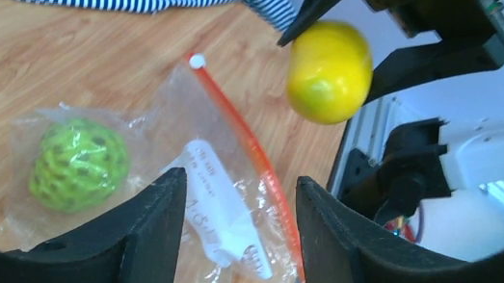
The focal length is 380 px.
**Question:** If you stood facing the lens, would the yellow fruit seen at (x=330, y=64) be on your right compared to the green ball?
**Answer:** No

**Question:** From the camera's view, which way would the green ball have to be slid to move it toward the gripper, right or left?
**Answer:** Right

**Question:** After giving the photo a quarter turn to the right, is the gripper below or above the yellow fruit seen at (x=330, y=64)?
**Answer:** Above

